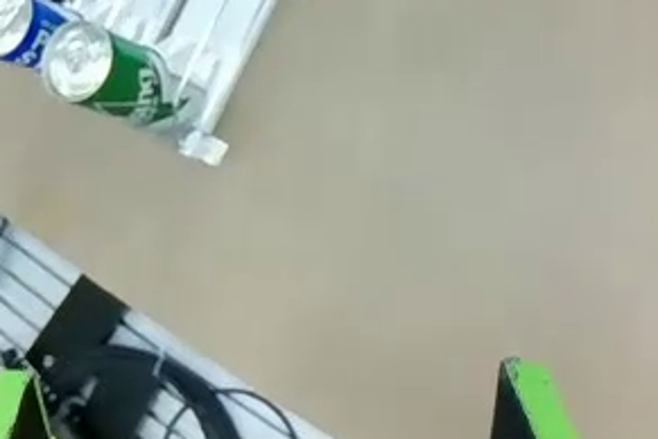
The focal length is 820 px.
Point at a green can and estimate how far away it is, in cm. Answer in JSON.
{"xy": [93, 69], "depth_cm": 47.9}
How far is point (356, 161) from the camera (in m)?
0.562
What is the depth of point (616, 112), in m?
0.505
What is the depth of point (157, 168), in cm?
61.6
